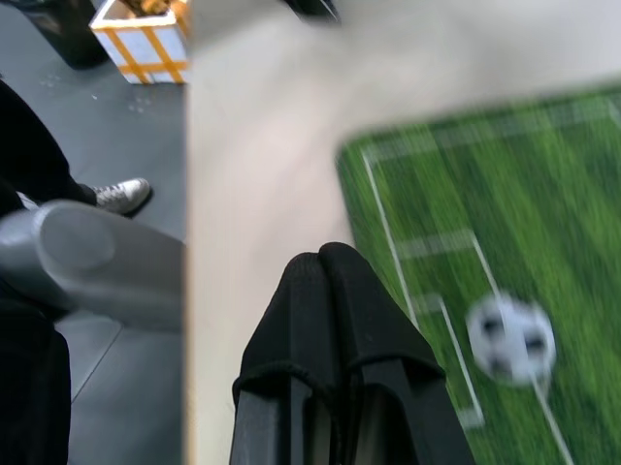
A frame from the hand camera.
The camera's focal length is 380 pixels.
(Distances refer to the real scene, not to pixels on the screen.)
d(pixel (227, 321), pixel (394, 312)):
8.5cm
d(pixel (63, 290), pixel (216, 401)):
26.4cm
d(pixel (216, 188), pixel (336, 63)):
9.4cm
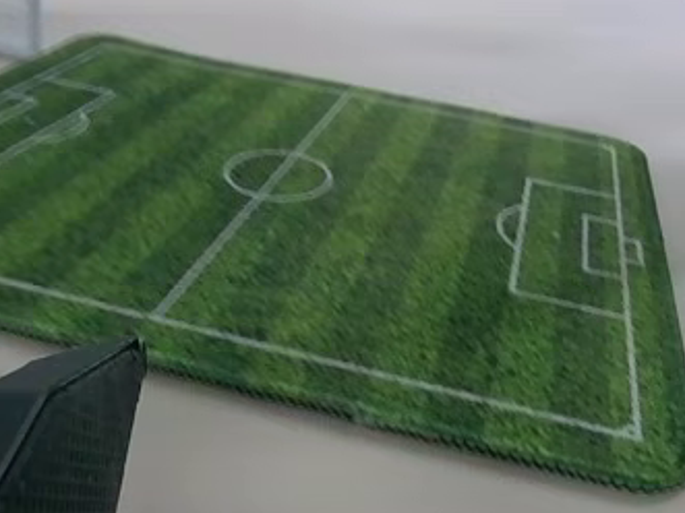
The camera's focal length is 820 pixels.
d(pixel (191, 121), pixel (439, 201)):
9.2cm
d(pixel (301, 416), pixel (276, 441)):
0.8cm
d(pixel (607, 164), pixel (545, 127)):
3.5cm
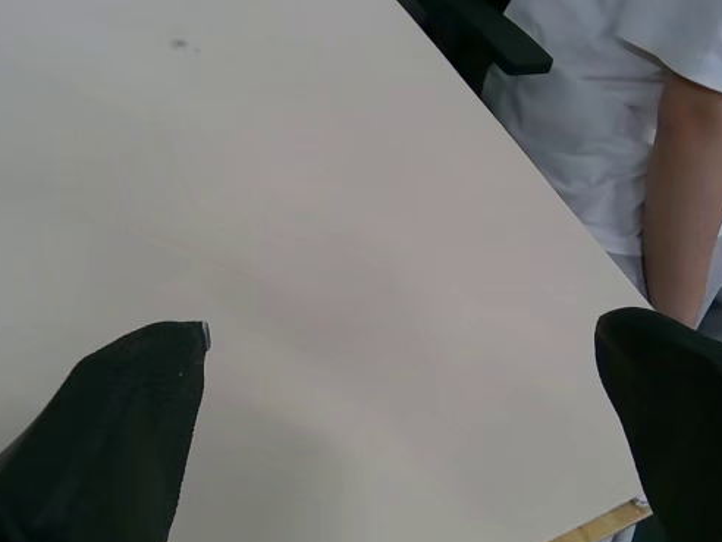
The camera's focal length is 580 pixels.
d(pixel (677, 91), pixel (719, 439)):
62.0cm
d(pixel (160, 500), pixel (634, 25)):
66.8cm
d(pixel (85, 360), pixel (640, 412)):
7.8cm
